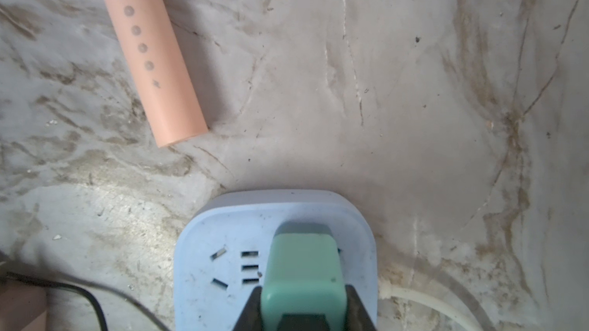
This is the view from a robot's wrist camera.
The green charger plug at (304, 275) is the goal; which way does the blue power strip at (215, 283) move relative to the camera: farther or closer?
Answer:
Closer
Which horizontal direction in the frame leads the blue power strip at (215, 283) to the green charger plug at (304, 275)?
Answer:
Right
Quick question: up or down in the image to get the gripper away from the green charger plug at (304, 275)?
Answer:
Down
